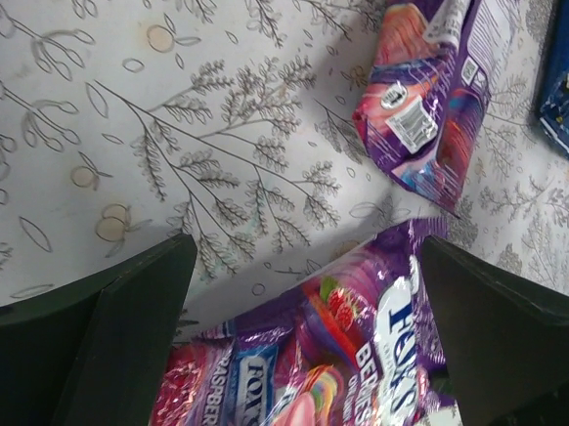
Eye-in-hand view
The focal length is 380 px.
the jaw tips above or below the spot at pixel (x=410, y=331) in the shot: above
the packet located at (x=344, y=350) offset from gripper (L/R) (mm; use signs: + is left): -17
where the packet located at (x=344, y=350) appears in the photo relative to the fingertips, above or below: below
